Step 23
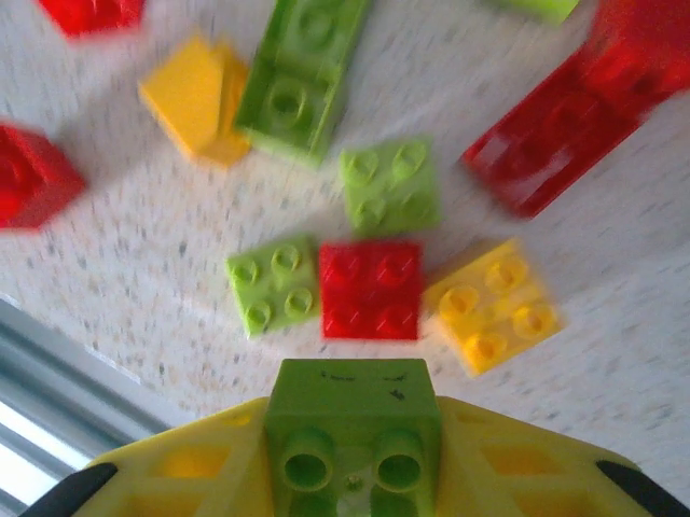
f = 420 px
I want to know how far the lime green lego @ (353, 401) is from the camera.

7.8 cm.

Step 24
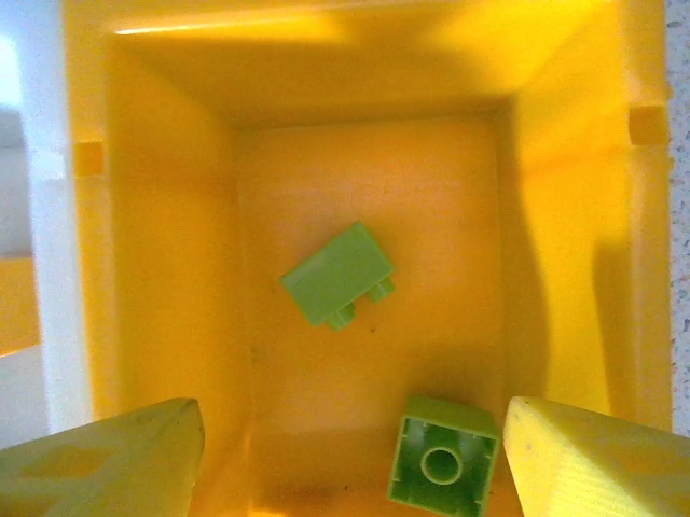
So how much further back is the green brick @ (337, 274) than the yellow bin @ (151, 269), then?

2.7 cm.

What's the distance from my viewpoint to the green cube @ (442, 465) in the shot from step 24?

14.4 cm.

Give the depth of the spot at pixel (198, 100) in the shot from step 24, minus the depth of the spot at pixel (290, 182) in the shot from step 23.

-4.7 cm.

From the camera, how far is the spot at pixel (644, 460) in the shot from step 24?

6.8 cm.

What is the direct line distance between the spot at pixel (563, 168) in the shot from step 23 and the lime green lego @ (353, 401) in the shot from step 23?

10.7 cm.

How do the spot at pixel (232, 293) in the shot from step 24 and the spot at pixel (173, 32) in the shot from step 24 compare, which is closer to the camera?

The spot at pixel (173, 32) in the shot from step 24.

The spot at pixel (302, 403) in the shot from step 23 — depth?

7.8 cm.

